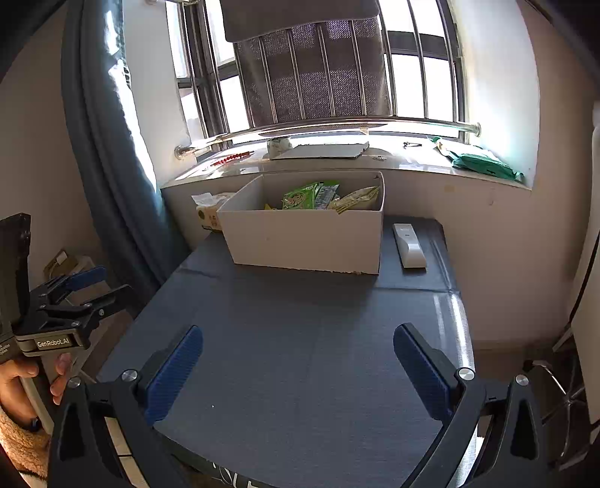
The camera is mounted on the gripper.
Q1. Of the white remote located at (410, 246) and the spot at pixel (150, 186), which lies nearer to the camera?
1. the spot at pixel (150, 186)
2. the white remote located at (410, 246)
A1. 2

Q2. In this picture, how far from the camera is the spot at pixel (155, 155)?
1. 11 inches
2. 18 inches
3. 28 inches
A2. 3

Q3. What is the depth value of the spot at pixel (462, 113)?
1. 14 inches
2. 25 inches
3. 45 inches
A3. 2

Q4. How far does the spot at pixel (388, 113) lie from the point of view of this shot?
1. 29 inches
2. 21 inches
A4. 1

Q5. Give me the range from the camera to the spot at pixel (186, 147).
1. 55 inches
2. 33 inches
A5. 2

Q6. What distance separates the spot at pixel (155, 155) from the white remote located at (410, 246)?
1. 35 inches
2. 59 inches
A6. 1

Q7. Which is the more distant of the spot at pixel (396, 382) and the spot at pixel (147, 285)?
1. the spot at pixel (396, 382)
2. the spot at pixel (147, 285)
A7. 2

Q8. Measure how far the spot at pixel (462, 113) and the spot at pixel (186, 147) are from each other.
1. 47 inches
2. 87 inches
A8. 1

